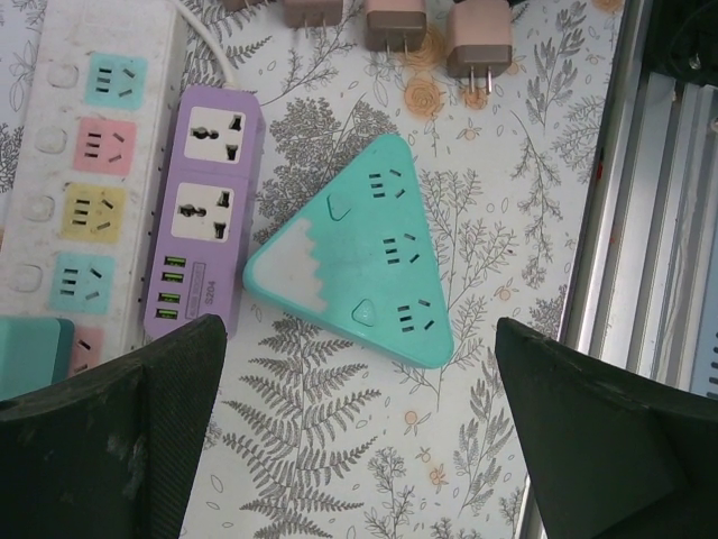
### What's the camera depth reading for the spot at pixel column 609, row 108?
333 mm.

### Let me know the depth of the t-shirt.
No t-shirt in view.

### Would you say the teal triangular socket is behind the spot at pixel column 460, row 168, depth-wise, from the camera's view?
No.

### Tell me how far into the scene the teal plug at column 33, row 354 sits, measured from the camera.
218 mm.

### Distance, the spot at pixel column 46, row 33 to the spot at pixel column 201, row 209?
145 mm.

